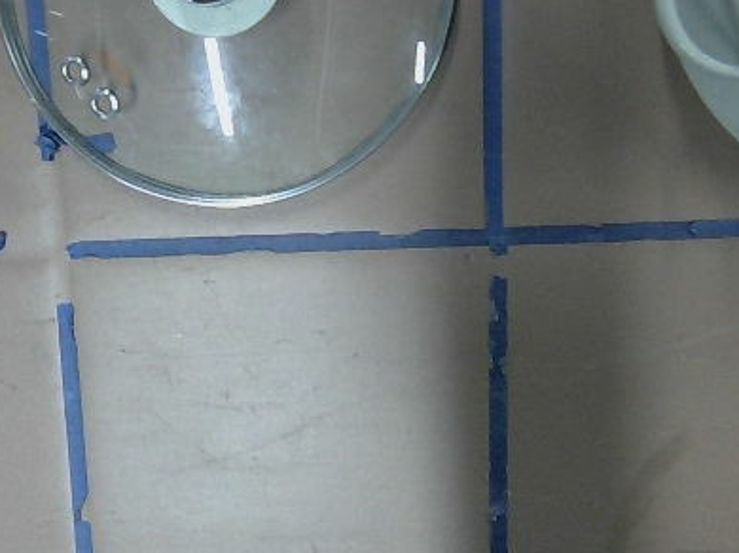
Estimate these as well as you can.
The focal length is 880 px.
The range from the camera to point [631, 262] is 491 millimetres.
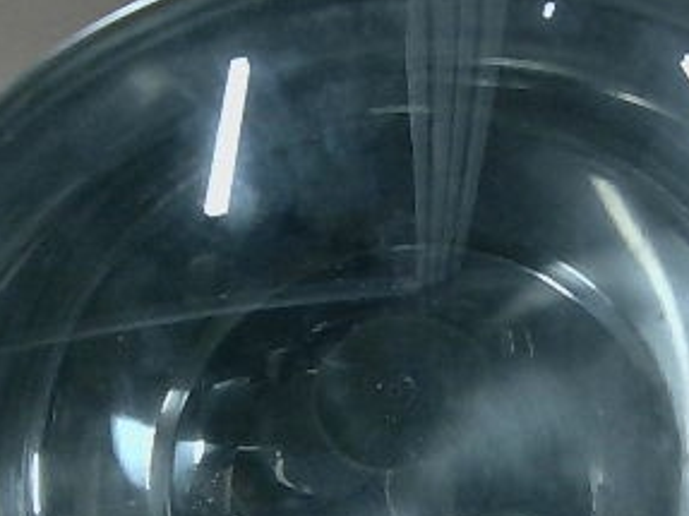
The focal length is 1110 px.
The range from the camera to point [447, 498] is 287 millimetres.
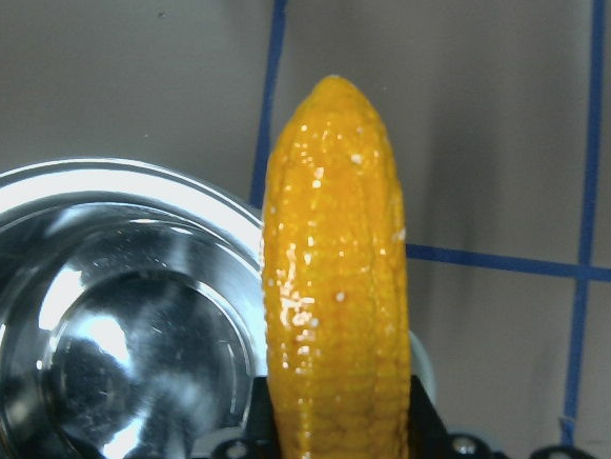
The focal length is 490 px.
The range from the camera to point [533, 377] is 350 millimetres.
